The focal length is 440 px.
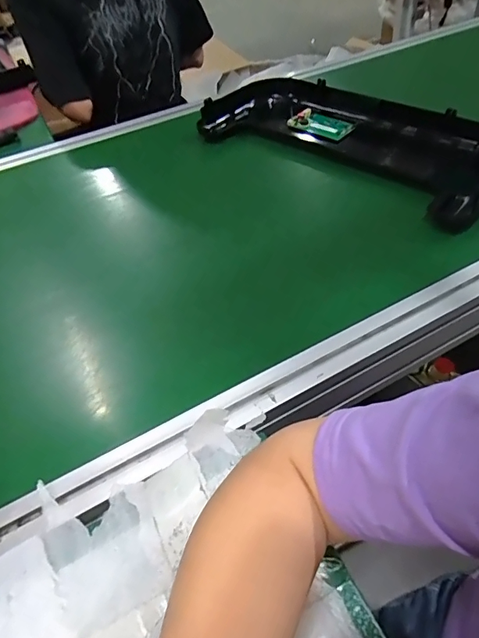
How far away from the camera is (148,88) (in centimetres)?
105.8

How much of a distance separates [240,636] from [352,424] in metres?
0.122

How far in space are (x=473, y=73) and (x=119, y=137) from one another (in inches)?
32.27

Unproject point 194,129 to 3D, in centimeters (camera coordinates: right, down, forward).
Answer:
(-7.4, -31.9, 74.6)

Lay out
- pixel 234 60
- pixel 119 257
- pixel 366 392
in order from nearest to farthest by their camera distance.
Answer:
1. pixel 366 392
2. pixel 119 257
3. pixel 234 60

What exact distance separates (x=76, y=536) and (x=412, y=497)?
25.5cm

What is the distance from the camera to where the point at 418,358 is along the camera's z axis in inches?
18.59

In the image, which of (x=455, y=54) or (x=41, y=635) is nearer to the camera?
(x=41, y=635)

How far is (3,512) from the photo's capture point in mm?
373

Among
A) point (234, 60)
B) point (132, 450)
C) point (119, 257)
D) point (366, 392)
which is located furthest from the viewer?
point (234, 60)

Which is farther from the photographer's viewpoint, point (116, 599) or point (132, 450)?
point (132, 450)

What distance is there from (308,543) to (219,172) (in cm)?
59.4

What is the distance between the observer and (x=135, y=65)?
1.017 metres

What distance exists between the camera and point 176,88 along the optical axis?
43.96 inches

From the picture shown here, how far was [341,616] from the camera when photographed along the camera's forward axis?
0.936 ft

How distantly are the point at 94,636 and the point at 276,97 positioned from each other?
82.1cm

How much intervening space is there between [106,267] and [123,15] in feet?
1.961

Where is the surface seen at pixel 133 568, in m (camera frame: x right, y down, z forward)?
(-0.074, 0.177, 0.319)

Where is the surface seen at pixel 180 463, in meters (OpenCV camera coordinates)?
(-0.046, 0.117, 0.361)

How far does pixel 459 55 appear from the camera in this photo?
0.945m

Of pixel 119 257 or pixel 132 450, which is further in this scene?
pixel 119 257

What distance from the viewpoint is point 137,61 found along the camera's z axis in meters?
1.014

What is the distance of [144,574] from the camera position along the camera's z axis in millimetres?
314
